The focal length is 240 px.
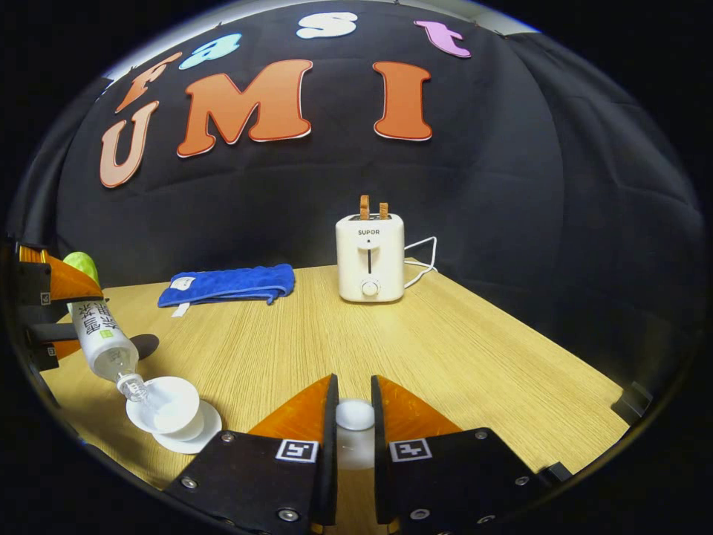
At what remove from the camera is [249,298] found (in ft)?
1.670

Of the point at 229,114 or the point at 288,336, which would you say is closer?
the point at 288,336

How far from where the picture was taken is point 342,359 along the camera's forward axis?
29.6 centimetres

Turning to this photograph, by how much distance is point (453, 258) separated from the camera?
79.7 cm

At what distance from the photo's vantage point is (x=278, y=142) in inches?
21.22

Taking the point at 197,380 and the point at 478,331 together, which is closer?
the point at 197,380

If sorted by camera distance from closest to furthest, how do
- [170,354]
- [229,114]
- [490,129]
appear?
[170,354]
[229,114]
[490,129]

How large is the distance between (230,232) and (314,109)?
0.463m

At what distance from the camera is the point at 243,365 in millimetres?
274

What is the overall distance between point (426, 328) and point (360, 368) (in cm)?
13.9

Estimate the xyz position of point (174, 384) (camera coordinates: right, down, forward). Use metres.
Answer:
(-0.167, 0.121, 0.146)

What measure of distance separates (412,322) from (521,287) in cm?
49.6

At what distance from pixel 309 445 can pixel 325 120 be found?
715mm

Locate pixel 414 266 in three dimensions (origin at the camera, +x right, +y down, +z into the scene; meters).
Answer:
(0.178, -0.004, 0.714)

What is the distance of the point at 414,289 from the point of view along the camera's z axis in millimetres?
532

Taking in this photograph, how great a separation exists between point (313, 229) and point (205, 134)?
47.1cm

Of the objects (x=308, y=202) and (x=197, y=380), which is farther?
(x=308, y=202)

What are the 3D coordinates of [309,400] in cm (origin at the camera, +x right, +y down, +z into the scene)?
(-2.4, 7.9, 10.6)

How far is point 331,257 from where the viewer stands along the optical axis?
0.723 m

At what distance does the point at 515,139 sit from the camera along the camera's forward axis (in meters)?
0.517

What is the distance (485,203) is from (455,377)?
0.636m

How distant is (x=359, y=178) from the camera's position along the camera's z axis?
2.082ft

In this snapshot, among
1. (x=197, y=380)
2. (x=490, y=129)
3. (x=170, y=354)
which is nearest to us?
(x=197, y=380)
